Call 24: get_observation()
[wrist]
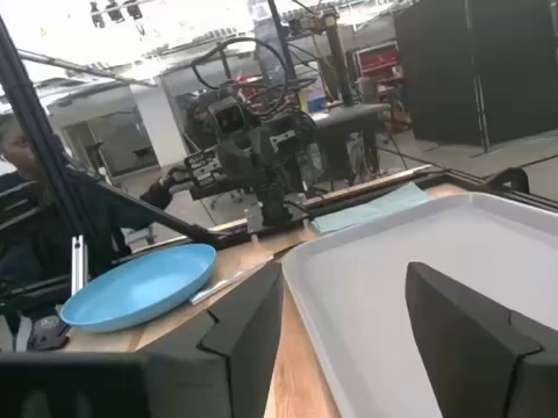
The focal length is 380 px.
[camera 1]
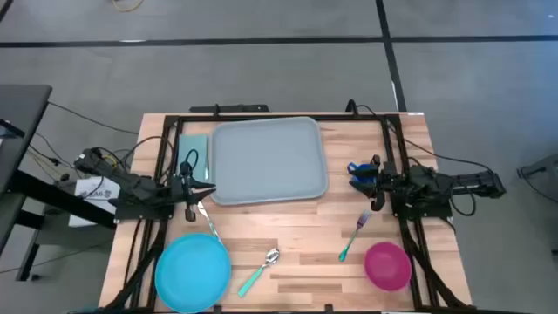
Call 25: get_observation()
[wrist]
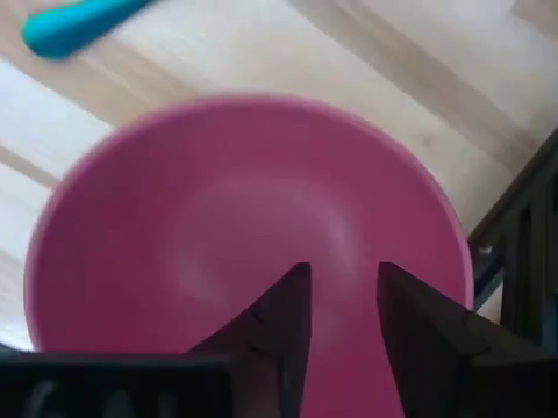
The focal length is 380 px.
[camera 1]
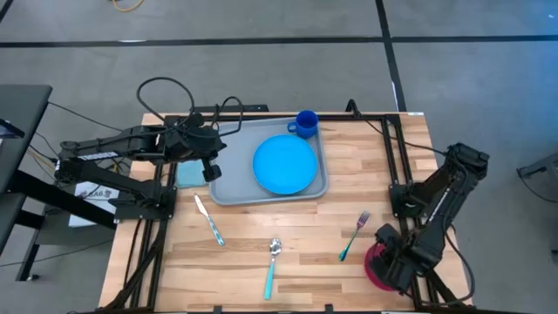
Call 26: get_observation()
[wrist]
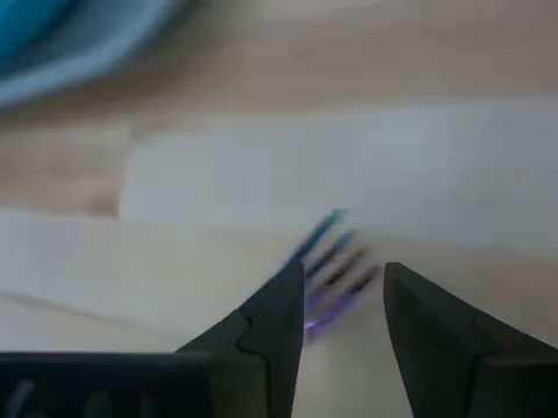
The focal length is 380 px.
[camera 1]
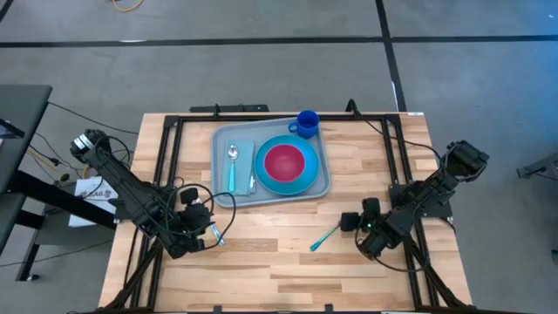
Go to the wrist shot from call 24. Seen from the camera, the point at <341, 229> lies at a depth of 634 millimetres.
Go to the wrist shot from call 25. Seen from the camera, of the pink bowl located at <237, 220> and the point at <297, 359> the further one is the pink bowl located at <237, 220>.
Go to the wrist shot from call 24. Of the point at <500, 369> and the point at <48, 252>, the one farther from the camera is the point at <48, 252>.
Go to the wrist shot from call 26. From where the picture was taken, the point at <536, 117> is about 106 millimetres away.
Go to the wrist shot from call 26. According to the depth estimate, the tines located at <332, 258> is 133 millimetres from the camera.
